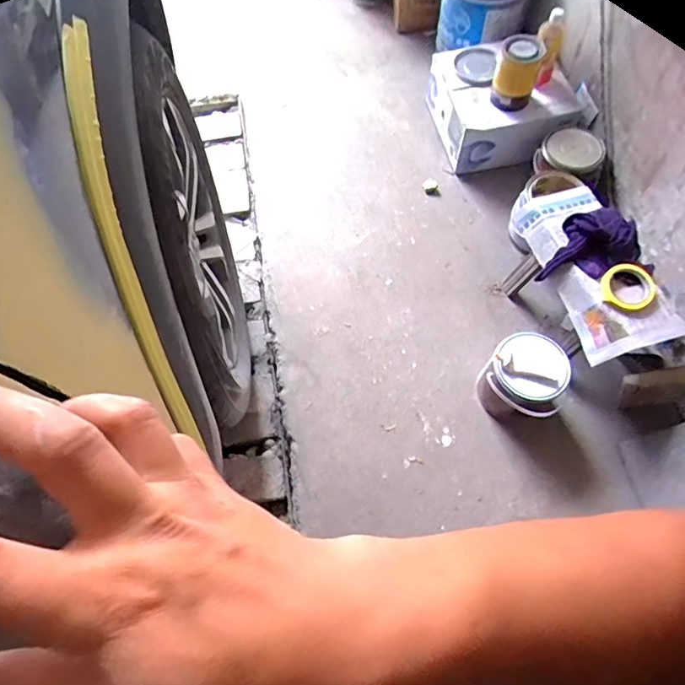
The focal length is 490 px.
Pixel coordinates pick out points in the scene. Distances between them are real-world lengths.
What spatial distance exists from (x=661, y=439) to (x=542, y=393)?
0.262m

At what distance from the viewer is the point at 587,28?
125.8cm

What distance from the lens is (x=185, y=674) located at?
0.134m

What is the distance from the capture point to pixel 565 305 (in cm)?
106.9

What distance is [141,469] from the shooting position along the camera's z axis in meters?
0.172

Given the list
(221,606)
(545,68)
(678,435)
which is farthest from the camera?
(545,68)

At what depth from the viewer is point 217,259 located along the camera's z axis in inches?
45.53

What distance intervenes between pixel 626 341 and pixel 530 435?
30.9 cm

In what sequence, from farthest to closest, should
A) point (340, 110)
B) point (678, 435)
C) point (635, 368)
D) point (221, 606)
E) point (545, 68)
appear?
point (340, 110) > point (545, 68) > point (635, 368) > point (678, 435) > point (221, 606)

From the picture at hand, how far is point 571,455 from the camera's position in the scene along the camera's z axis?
1104 millimetres

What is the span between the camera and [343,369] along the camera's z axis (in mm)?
1188

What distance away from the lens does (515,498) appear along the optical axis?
3.478 feet

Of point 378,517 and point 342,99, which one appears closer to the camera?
point 378,517

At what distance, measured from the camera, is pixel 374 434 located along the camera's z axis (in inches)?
44.14

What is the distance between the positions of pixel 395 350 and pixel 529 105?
0.748 meters

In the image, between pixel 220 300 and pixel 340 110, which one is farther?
pixel 340 110

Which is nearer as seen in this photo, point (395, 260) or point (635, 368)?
point (635, 368)

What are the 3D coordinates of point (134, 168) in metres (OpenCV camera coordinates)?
(-0.184, -0.154, 0.432)

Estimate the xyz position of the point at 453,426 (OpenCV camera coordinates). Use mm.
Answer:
(255, 194, 1128)

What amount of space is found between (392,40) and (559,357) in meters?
1.333

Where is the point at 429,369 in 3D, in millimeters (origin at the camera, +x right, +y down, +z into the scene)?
(212, 67, 1189)

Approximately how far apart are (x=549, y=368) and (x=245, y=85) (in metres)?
1.377

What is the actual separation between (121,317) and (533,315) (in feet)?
3.545
